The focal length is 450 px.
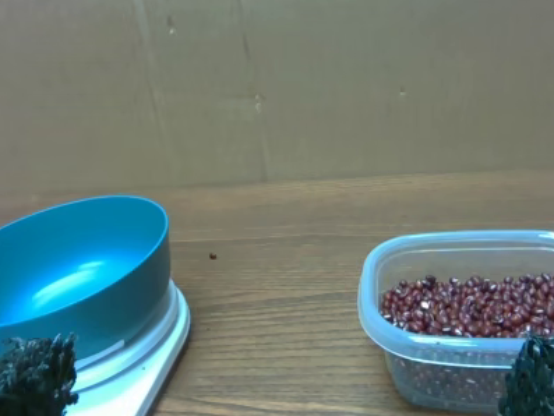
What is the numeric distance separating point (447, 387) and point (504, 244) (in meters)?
0.117

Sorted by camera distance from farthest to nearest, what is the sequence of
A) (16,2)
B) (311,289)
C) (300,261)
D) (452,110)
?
(16,2) → (452,110) → (300,261) → (311,289)

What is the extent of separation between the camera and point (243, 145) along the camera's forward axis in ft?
2.087

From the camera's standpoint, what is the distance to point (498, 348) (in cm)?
22.9

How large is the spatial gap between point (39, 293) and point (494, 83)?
53.4cm

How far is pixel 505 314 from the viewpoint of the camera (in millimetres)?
283

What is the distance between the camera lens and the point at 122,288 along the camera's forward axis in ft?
0.953

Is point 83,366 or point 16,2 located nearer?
point 83,366

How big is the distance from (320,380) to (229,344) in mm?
84

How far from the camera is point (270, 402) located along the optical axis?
0.310 meters

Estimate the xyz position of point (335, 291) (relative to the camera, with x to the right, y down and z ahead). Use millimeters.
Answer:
(53, 74, 405)

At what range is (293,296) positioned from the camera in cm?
40.9

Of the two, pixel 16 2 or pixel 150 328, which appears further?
pixel 16 2

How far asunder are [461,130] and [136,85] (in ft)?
1.439

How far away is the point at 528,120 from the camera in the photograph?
0.543m

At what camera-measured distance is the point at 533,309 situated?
11.28 inches

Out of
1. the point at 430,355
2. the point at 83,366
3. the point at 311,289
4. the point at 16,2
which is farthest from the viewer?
the point at 16,2

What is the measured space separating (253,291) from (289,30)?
32.7cm

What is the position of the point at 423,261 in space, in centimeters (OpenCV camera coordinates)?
(10.9, 4.0, 33.2)

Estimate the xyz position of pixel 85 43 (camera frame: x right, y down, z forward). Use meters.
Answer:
(-0.257, -0.221, 0.613)

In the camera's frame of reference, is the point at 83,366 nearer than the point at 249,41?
Yes

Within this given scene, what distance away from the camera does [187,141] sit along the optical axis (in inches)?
25.58

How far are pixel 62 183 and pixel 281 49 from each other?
1.345 feet
